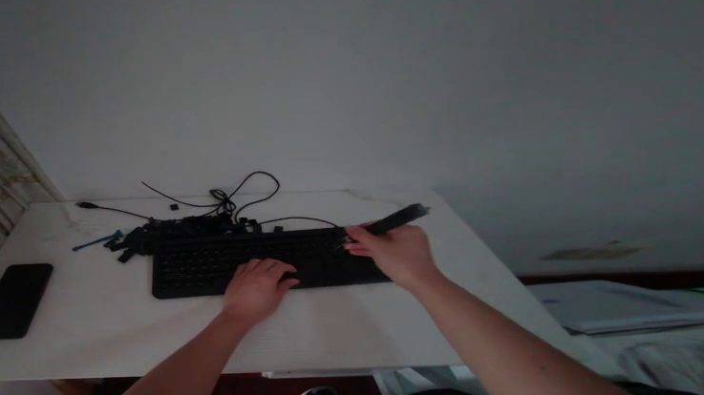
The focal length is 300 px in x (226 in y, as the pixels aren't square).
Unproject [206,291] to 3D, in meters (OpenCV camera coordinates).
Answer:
(-0.205, 0.187, 0.401)

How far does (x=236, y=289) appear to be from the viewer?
14.87 inches

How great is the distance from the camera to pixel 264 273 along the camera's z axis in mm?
405

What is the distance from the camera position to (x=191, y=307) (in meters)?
0.376

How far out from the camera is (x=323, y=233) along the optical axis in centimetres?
57.2

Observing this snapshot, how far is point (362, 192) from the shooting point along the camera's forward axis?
68.8 centimetres

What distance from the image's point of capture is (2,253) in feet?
1.042

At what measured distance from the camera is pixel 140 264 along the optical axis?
40.3 cm

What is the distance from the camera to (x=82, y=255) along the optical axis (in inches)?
14.69

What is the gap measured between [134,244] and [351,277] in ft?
1.227

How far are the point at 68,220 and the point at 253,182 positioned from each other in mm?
384

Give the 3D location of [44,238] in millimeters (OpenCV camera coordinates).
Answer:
(-524, 79, 369)

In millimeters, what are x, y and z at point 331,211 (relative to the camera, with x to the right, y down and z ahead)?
(-37, 35, 624)

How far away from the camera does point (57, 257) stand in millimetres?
351
